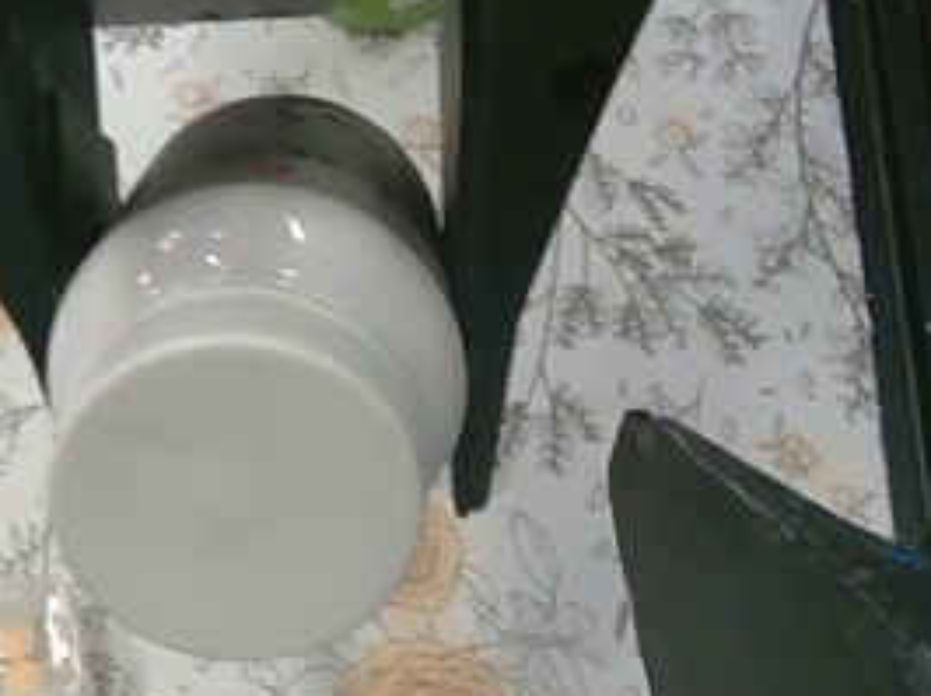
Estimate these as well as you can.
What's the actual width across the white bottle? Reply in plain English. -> 49mm
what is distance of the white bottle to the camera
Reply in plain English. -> About 134mm.
